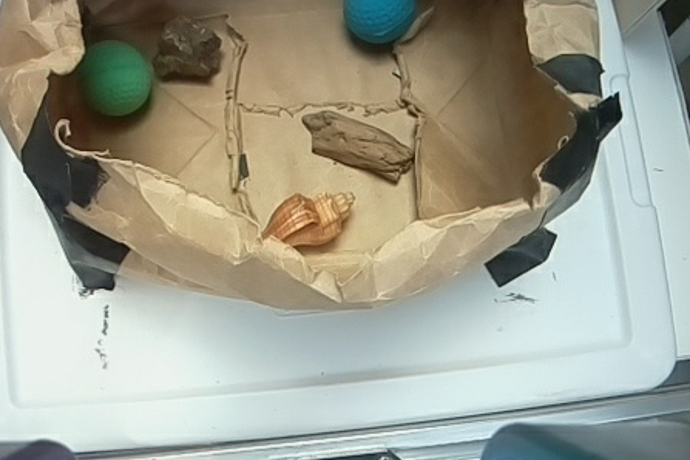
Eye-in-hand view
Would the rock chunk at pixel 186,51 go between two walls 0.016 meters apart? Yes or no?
No.

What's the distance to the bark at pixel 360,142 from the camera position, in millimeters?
293 millimeters.

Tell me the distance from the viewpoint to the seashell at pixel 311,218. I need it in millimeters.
266 millimeters.

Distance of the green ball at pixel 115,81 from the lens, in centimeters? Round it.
27 centimeters.

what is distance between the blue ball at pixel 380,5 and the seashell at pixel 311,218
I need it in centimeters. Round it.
13 centimeters.

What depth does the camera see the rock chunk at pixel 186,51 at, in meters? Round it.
0.28 meters.

